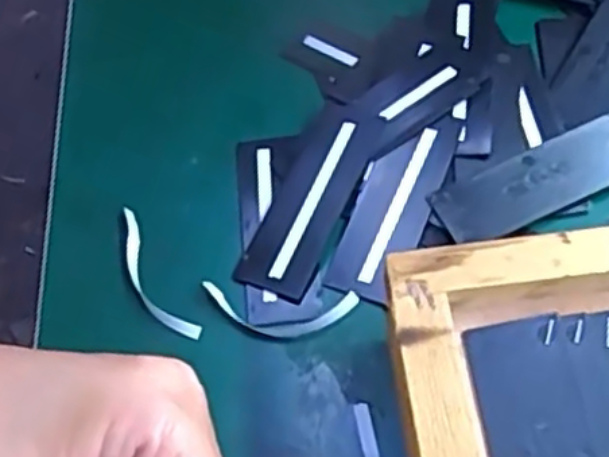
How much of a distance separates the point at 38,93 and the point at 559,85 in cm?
128.1

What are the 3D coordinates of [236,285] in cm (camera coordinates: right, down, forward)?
(-2.8, 2.3, 35.1)

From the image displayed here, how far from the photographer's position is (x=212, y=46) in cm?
44.0

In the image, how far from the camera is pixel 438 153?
1.220 feet

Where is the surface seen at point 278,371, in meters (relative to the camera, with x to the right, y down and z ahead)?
(-0.010, 0.054, 0.331)

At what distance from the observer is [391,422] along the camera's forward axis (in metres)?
0.313

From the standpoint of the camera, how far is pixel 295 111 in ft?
1.309

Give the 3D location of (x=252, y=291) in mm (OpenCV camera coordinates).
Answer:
(-21, 25, 348)

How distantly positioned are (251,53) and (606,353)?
0.780ft

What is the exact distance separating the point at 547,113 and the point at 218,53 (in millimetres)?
165

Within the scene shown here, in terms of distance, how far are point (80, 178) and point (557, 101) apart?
0.701 ft

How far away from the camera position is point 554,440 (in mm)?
253

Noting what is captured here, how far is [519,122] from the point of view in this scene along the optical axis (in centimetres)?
37.6

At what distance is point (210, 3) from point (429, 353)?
0.264 m

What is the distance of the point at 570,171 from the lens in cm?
36.0

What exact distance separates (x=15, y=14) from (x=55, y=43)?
125 millimetres

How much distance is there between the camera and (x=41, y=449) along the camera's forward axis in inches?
7.74

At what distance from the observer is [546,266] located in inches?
10.77
